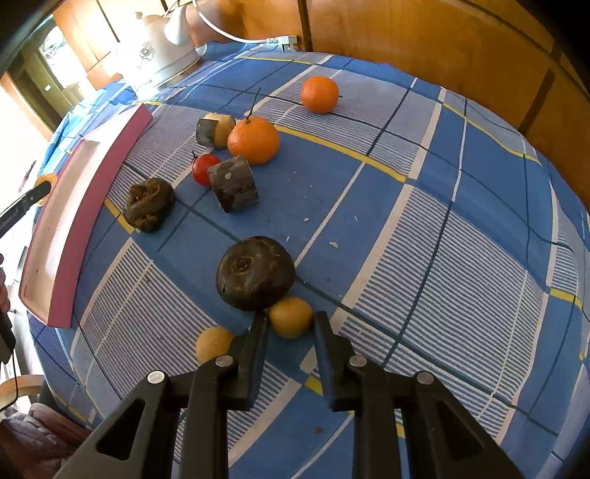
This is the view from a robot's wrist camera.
Prompt: Please work out how wide the dark wrinkled fruit near (x=257, y=270) is. In millimetres, please. Number only.
Response: 43

Prompt: Would you say the small round yellow fruit near (x=290, y=315) is wider than 10 mm? Write 1 for yes and 0 for no.
Response: 1

Prompt: Range to the small red fruit near (x=205, y=160), in millimetres? Number only.
Response: 151

Prompt: Distance of the small round yellow fruit near (x=290, y=315) from the lens, in millimetres? Number only.
Response: 111

